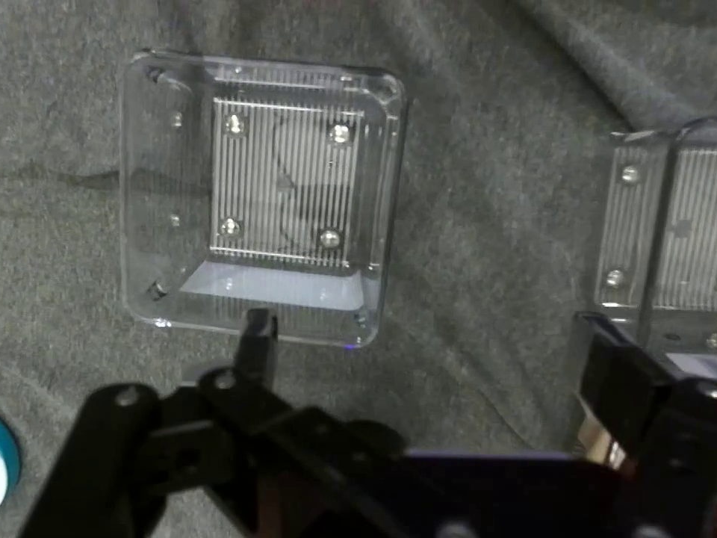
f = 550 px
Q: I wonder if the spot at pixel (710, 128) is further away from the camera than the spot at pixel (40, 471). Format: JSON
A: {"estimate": false}
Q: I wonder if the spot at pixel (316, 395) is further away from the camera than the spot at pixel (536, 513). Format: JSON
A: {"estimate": true}
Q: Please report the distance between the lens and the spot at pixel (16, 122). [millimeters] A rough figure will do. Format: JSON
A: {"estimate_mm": 272}
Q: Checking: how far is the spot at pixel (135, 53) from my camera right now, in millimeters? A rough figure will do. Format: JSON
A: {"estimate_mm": 262}
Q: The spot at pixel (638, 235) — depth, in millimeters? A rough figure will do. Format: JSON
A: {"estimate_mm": 272}
